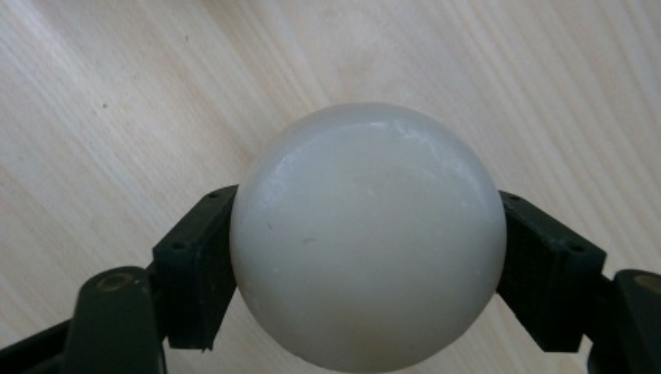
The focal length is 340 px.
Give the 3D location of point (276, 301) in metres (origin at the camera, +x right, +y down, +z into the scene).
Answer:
(-0.011, 0.023, 0.069)

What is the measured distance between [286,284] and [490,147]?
0.130m

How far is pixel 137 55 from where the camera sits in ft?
0.444

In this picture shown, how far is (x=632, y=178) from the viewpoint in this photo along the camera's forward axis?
17.1 centimetres

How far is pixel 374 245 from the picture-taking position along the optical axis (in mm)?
66

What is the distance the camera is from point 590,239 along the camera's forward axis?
0.172m

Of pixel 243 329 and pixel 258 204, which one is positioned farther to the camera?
pixel 243 329

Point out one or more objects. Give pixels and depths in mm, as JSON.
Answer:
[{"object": "pale wood-grain bench", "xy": [117, 102], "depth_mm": 136}]

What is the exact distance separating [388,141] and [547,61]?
0.457 ft

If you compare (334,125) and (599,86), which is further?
(599,86)

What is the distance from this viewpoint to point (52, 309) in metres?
0.142

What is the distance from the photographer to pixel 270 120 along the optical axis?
14.5 centimetres

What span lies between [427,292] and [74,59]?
154mm

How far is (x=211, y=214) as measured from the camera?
0.077 m

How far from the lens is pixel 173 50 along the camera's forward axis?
0.137m

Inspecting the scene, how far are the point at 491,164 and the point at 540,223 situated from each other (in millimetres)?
92

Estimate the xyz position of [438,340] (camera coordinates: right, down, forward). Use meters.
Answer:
(0.023, 0.032, 0.071)

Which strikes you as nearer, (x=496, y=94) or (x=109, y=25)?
(x=109, y=25)
